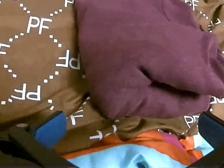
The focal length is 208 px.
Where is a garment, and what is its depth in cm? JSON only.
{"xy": [142, 48], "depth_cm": 20.4}
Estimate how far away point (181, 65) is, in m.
0.204
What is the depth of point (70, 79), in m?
0.246
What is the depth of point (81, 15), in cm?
27.4
